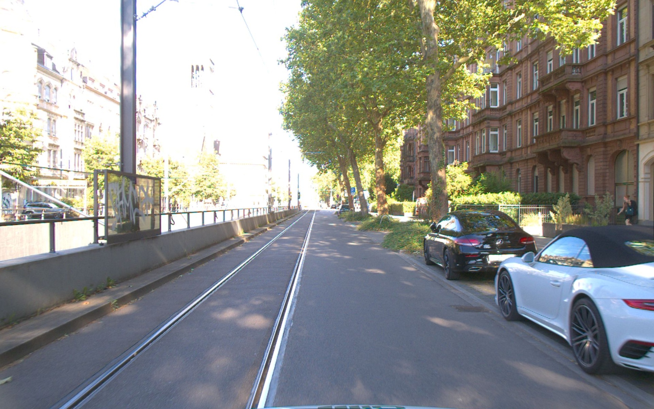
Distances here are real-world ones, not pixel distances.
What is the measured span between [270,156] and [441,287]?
108ft

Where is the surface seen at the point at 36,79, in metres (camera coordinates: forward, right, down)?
(58.23, -31.28, -12.23)

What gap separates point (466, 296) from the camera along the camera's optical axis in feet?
31.6

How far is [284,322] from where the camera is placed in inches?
293

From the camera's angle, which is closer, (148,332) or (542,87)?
(148,332)

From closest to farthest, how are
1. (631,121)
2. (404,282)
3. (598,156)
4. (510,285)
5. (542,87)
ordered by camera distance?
(510,285) → (404,282) → (631,121) → (598,156) → (542,87)

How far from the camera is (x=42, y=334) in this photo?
5945mm

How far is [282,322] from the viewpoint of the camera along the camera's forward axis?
7268 millimetres

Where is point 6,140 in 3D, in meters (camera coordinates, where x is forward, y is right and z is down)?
(35.50, -21.05, -3.71)

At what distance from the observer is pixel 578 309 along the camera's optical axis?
5544 millimetres

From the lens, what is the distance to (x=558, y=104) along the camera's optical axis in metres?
36.9

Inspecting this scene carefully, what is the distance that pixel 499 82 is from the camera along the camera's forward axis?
1902 inches

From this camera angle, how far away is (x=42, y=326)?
20.7 feet

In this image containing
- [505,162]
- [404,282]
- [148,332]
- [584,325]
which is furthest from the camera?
[505,162]

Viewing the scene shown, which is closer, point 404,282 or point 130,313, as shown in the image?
point 130,313

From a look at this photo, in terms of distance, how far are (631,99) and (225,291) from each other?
2639 cm

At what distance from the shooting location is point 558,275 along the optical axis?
6.14 metres

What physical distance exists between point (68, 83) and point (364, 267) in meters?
64.4

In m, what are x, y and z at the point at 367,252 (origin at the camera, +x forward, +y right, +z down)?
(17.87, 1.13, 1.58)

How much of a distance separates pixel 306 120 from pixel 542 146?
22.8 meters

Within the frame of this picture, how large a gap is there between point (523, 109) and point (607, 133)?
501 inches

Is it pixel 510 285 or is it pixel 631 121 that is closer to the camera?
pixel 510 285

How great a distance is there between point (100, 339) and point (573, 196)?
30.2 m
